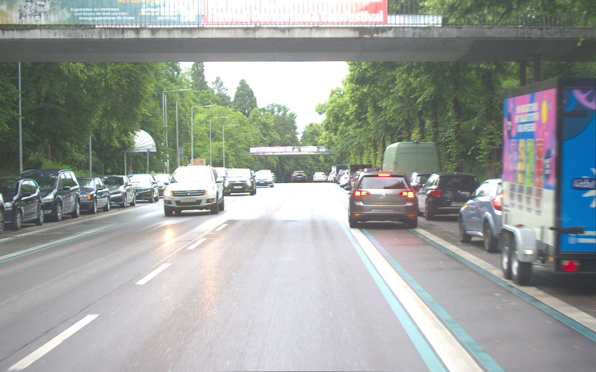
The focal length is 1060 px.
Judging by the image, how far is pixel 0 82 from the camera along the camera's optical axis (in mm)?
39067

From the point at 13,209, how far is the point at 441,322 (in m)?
20.0

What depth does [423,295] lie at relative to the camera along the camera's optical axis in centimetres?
1298

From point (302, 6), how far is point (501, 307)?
18390 millimetres

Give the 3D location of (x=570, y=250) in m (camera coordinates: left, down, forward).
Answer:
(-3.24, 0.80, 12.57)

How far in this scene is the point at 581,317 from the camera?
11.0 m

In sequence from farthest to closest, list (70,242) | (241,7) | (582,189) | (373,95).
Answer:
(373,95)
(241,7)
(70,242)
(582,189)

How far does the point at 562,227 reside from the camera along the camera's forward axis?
42.0 feet

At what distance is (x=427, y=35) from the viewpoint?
2878cm

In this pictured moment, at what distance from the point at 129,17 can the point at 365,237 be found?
10.0 meters

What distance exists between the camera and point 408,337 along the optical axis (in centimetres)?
965

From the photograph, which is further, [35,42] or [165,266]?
[35,42]

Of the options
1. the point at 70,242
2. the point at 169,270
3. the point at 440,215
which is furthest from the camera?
the point at 440,215

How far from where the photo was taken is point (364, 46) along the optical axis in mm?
29379

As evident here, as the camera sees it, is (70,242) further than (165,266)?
Yes

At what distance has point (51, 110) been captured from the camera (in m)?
52.0

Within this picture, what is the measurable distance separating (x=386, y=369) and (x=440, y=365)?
0.47m

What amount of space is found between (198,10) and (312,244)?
10277mm

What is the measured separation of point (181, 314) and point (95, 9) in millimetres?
19475

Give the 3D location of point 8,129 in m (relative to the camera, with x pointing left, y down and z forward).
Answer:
(12.06, -2.19, 44.61)

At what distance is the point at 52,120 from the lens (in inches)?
2083

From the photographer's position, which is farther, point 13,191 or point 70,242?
point 13,191

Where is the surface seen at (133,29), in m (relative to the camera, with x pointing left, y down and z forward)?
(5.19, -4.83, 33.83)
